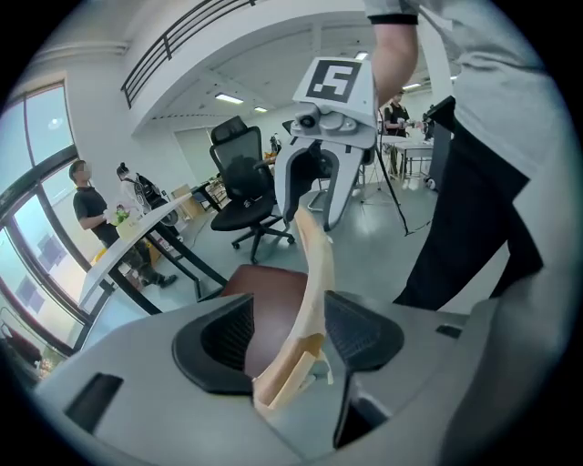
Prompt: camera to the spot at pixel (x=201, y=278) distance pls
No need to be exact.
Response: 46 inches.

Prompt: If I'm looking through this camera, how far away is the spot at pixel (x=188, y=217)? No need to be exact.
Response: 108 inches.

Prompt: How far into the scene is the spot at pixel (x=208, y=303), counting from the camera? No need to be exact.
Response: 3 inches.

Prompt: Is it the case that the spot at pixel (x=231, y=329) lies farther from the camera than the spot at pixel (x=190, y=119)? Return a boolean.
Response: False

